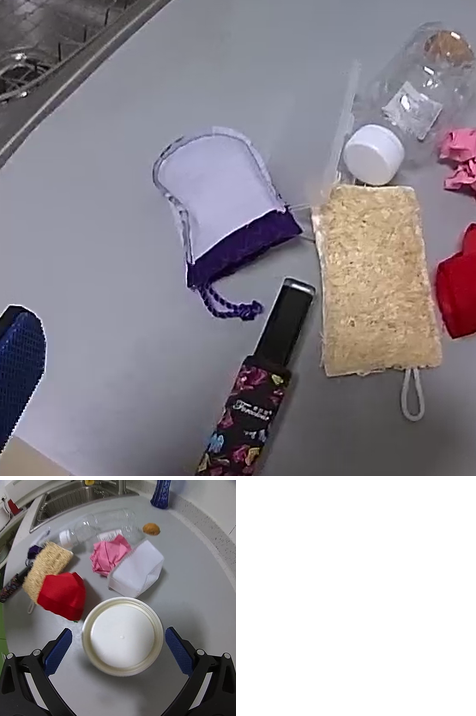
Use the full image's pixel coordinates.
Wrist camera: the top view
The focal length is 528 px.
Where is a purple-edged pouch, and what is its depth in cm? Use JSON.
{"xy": [226, 200], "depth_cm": 25.8}
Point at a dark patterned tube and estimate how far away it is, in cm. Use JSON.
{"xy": [248, 423], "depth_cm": 20.6}
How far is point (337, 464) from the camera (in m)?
0.22
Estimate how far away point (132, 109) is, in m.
0.32
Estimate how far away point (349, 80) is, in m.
0.36
